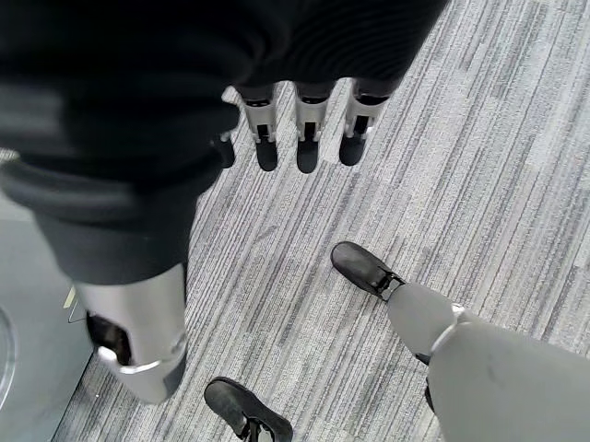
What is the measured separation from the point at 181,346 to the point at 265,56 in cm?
7.9

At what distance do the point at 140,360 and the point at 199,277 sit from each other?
0.53 metres

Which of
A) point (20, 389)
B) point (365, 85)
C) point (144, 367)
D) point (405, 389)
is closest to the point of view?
point (144, 367)

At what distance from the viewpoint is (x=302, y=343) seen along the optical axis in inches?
22.02

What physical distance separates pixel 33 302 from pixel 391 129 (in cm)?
62.5

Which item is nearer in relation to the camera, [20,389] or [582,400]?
[582,400]

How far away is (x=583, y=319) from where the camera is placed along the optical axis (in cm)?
51.0

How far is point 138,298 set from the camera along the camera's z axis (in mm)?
62

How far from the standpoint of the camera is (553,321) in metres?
0.52

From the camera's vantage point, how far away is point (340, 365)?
552 mm

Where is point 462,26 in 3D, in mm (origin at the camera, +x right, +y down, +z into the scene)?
(348, -400, 558)

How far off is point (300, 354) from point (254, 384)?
10.7 centimetres

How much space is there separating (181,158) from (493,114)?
674 millimetres

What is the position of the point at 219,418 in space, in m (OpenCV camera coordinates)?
(-0.118, 0.357, 0.567)

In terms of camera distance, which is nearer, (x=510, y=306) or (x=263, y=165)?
(x=263, y=165)

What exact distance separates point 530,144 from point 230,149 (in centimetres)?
61.3

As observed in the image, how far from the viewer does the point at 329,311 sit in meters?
0.56

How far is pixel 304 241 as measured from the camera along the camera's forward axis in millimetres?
566

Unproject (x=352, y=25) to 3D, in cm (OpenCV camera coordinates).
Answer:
(1.7, -5.0, 7.0)

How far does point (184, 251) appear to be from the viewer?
6.8 cm

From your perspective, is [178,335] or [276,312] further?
[276,312]

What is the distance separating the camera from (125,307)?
0.202 ft

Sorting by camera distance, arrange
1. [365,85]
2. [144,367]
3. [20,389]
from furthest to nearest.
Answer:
1. [20,389]
2. [365,85]
3. [144,367]
